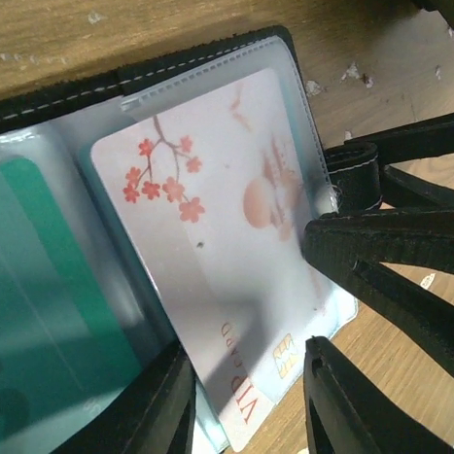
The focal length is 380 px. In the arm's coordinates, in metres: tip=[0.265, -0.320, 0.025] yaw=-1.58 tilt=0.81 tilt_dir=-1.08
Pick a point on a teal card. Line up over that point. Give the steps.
Teal card: pixel (35, 354)
Going straight down, the gripper lands at: (242, 358)
Error right in the image ~ -0.045 m
Error up in the image ~ 0.013 m
Image right, in the arm's axes = (cos(yaw), sin(yaw)) = (cos(-1.58), sin(-1.58)) = (-0.009, -1.000)
Image up, in the arm's axes = (-sin(yaw), cos(yaw)) = (1.000, -0.009)
Move = error right * image right + error up * image up = -0.045 * (-0.009, -1.000) + 0.013 * (1.000, -0.009) = (0.013, 0.045) m
New position = tip + move = (0.265, -0.320) + (0.013, 0.045) = (0.278, -0.275) m
Length of the move = sqrt(0.013**2 + 0.045**2) = 0.047 m
Lined up already (within 0.02 m)? 0.047 >= 0.02, so no
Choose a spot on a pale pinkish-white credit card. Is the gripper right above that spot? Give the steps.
Pale pinkish-white credit card: pixel (201, 179)
Going straight down, the gripper lands at: (242, 358)
Error right in the image ~ -0.011 m
Error up in the image ~ 0.045 m
Image right, in the arm's axes = (cos(yaw), sin(yaw)) = (cos(-1.58), sin(-1.58)) = (-0.009, -1.000)
Image up, in the arm's axes = (-sin(yaw), cos(yaw)) = (1.000, -0.009)
Move = error right * image right + error up * image up = -0.011 * (-0.009, -1.000) + 0.045 * (1.000, -0.009) = (0.045, 0.011) m
New position = tip + move = (0.265, -0.320) + (0.045, 0.011) = (0.310, -0.309) m
Length of the move = sqrt(0.045**2 + 0.011**2) = 0.046 m
Lined up (within 0.02 m)? 0.046 >= 0.02, so no
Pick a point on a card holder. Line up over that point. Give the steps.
Card holder: pixel (52, 128)
Going straight down, the gripper lands at: (242, 358)
Error right in the image ~ -0.040 m
Error up in the image ~ 0.054 m
Image right, in the arm's axes = (cos(yaw), sin(yaw)) = (cos(-1.58), sin(-1.58)) = (-0.009, -1.000)
Image up, in the arm's axes = (-sin(yaw), cos(yaw)) = (1.000, -0.009)
Move = error right * image right + error up * image up = -0.040 * (-0.009, -1.000) + 0.054 * (1.000, -0.009) = (0.054, 0.040) m
New position = tip + move = (0.265, -0.320) + (0.054, 0.040) = (0.319, -0.280) m
Length of the move = sqrt(0.054**2 + 0.040**2) = 0.067 m
Lined up already (within 0.02 m)? 0.067 >= 0.02, so no
